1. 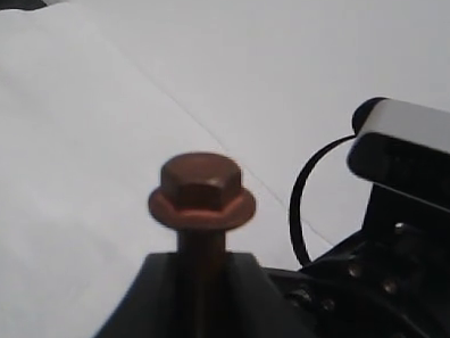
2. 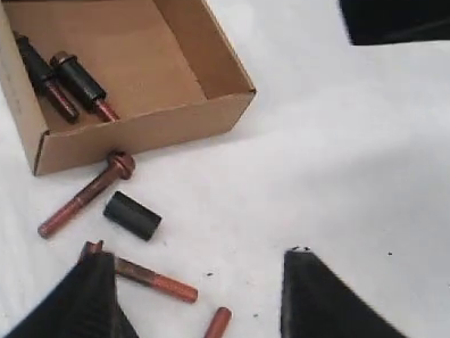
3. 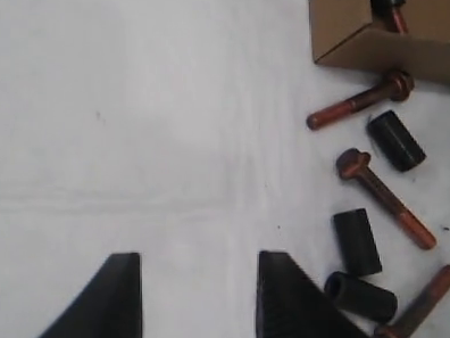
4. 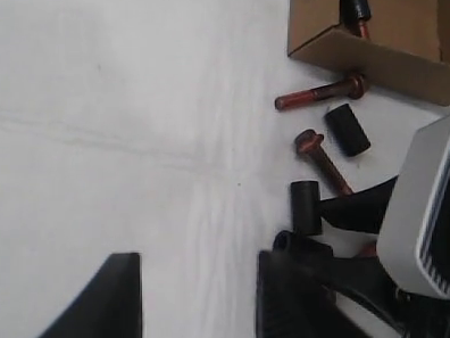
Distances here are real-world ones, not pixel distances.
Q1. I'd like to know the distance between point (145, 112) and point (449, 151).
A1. 18.2 cm

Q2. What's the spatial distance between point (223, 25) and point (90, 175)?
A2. 13.9 cm

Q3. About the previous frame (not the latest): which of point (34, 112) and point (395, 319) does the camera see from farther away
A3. Point (395, 319)

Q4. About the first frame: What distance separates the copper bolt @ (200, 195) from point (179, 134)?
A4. 59.6 cm

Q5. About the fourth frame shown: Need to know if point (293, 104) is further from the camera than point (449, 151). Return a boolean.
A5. True

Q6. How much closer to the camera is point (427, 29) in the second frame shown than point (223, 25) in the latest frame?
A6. 14.2 cm

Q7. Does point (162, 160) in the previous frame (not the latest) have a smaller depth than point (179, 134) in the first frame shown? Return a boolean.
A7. True

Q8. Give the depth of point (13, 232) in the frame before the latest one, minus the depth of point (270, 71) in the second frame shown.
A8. -22.4 cm

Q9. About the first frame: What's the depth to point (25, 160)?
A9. 45.2 cm

